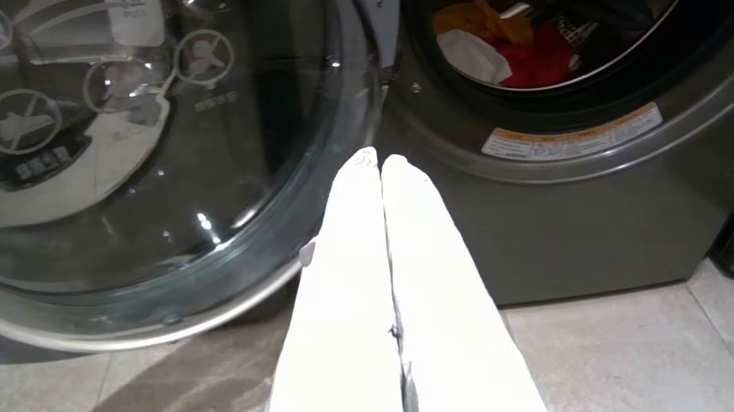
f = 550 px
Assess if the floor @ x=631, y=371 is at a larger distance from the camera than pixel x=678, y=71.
yes

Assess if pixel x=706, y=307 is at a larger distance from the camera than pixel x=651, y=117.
yes

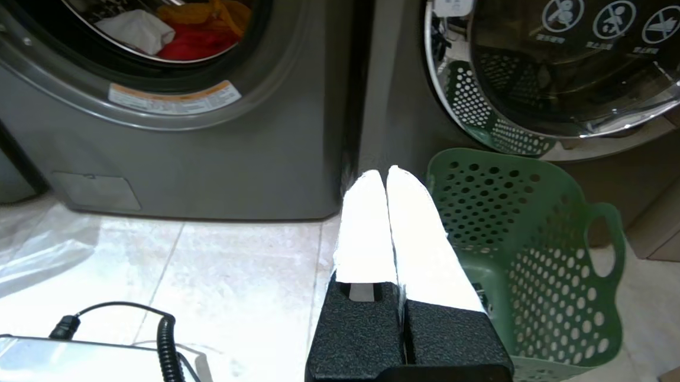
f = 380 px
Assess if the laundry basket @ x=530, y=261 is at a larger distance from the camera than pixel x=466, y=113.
yes

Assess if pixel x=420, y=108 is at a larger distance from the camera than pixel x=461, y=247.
no

